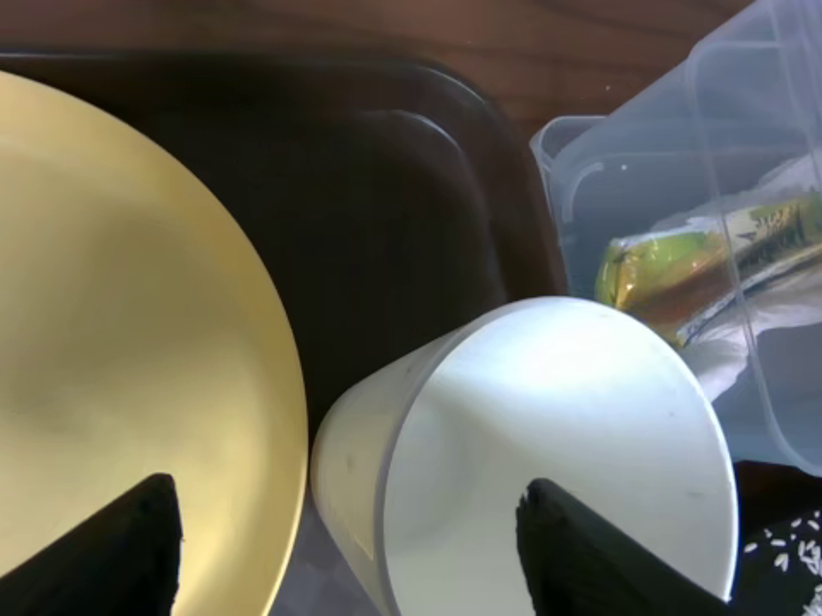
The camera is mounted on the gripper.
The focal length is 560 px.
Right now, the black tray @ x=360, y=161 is 127 millimeters from the gripper tips.
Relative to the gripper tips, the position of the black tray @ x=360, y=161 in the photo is higher.
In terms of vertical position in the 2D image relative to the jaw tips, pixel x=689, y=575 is further down.
